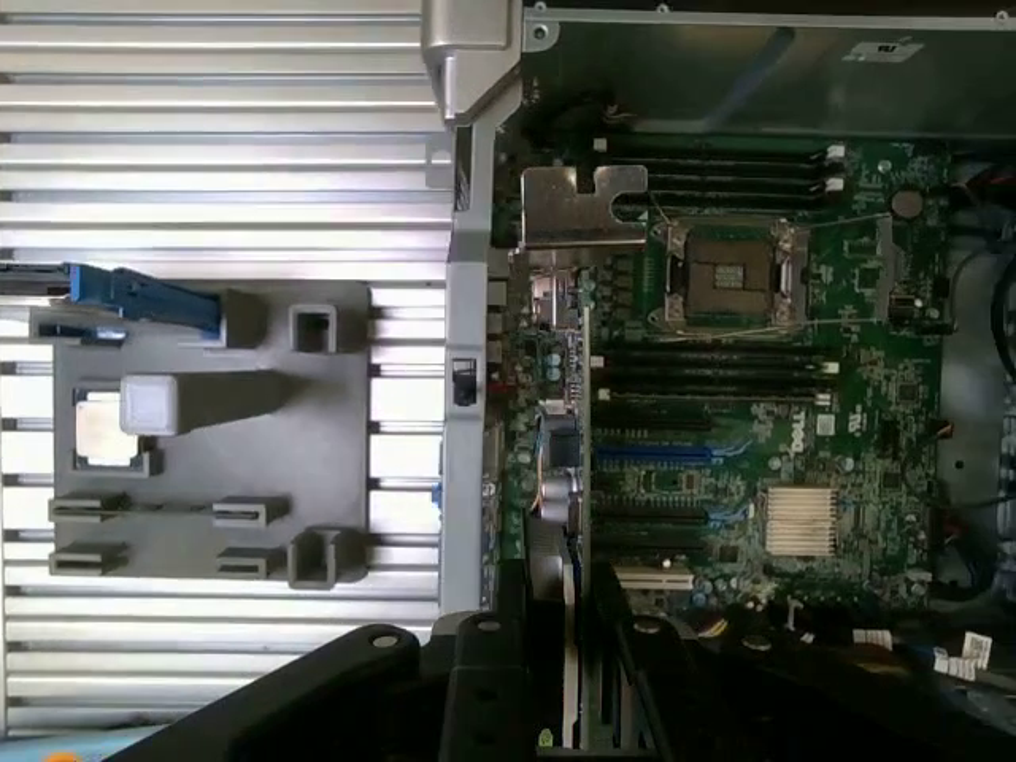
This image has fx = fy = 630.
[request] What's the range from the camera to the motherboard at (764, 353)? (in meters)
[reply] Around 0.401 m.
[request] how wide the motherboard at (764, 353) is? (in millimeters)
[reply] Close to 283 mm.
